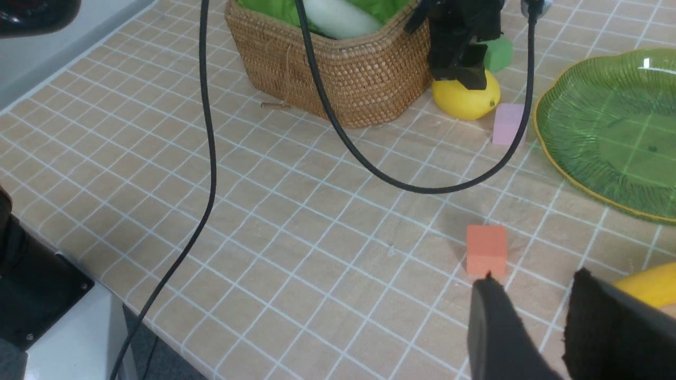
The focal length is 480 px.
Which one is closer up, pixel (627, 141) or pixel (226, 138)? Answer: pixel (627, 141)
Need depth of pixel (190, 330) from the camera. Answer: roughly 48.6 centimetres
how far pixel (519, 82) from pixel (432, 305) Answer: roughly 33.4 centimetres
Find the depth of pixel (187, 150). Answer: roughly 66.0 centimetres
